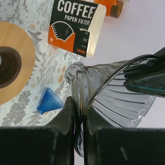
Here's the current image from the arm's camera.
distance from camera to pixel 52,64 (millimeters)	488
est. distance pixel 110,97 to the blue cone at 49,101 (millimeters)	382
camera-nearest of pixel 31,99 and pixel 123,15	pixel 31,99
